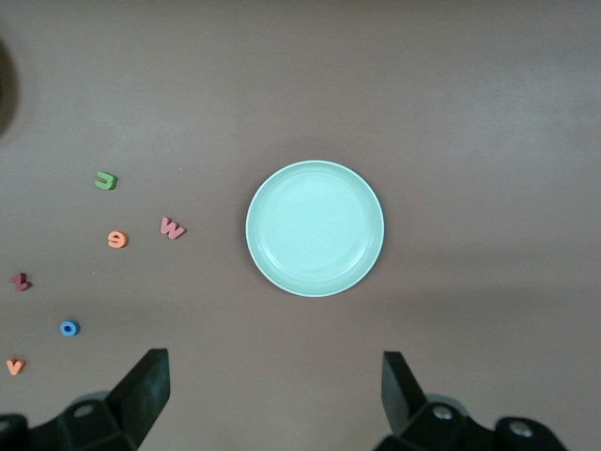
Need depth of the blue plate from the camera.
542 mm.
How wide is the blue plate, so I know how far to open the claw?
197 mm.
